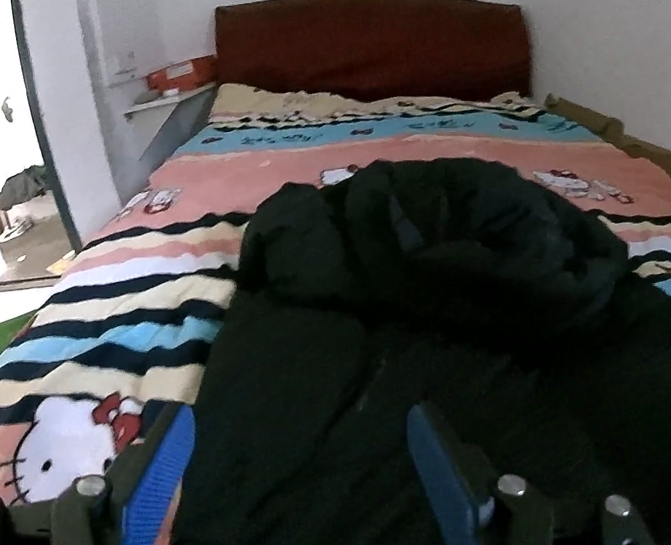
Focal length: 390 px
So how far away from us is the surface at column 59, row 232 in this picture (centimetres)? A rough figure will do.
200 centimetres
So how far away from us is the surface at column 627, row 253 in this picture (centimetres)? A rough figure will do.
38 centimetres
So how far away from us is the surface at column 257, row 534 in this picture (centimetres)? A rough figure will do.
17 centimetres
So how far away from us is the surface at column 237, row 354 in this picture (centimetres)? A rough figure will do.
31 centimetres
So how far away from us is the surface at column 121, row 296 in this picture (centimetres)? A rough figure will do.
48 centimetres
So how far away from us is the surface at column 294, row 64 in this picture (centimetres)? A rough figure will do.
157 centimetres
